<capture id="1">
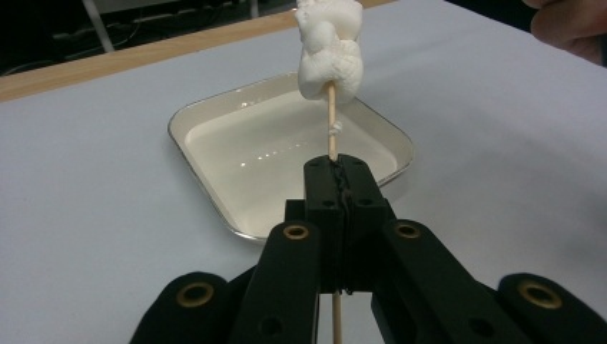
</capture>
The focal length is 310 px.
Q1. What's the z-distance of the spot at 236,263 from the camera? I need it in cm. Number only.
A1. 18.5

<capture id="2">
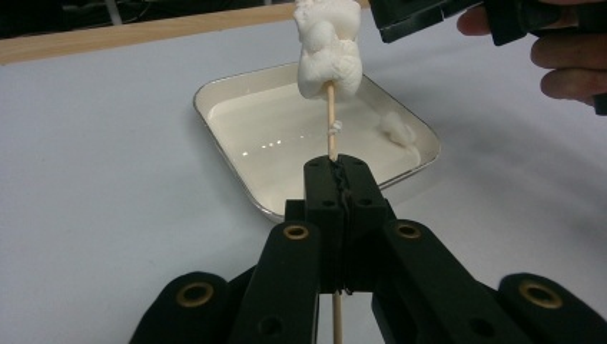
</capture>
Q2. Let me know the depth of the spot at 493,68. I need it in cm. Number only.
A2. 35.5

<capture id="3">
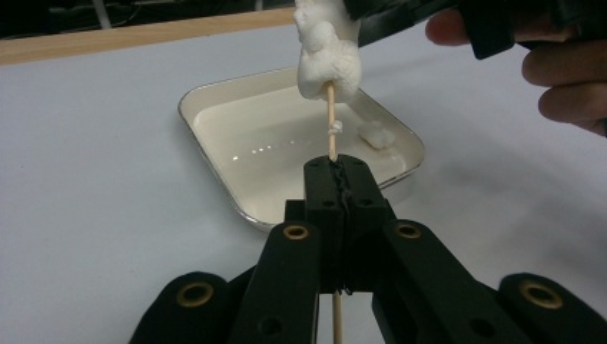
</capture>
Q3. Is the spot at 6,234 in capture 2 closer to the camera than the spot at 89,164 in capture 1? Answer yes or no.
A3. yes

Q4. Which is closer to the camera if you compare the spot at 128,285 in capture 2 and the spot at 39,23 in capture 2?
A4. spot at 128,285 in capture 2

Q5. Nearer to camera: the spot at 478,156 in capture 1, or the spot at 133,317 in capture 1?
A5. spot at 133,317 in capture 1

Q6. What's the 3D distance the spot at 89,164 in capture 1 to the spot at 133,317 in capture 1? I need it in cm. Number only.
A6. 13.4

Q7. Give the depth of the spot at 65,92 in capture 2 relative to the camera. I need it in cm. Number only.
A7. 25.9

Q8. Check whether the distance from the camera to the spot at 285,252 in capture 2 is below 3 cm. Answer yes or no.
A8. no

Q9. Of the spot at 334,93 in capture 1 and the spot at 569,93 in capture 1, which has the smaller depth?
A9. spot at 334,93 in capture 1

